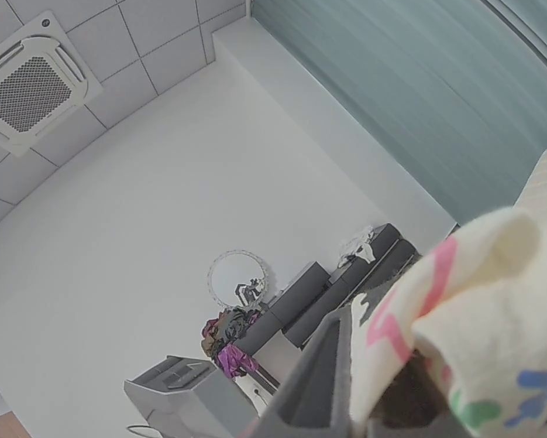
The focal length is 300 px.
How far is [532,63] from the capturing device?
910 millimetres

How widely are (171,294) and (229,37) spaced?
2.344 meters

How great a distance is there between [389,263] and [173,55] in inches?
102.82

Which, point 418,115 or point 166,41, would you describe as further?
point 166,41

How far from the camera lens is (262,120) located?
109.59 inches

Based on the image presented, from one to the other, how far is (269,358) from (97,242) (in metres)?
1.744

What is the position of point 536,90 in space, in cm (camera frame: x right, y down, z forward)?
(123.0, -56.5, 98.2)

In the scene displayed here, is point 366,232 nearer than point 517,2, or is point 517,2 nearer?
point 517,2

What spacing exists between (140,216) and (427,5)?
268.4 cm

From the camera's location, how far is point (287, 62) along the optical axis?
2.551 metres

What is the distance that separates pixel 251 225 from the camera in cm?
265.7

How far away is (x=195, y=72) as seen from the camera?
2900 mm

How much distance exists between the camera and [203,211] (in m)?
2.673

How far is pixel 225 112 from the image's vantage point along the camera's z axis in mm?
2808

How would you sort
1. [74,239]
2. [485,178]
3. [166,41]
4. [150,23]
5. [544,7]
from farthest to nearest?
[74,239], [166,41], [150,23], [485,178], [544,7]

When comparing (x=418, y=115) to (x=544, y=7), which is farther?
(x=418, y=115)

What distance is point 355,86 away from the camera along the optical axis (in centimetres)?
215.4

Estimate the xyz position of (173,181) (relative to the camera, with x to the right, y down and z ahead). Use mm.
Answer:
(-897, -305, 2708)

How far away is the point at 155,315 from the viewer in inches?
100.62

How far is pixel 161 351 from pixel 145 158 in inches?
64.99

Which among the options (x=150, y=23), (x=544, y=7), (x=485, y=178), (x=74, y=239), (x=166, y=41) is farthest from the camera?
(x=74, y=239)

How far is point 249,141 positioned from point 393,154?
51.63 inches

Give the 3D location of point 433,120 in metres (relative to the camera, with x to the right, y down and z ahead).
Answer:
(1.053, -0.630, 1.736)
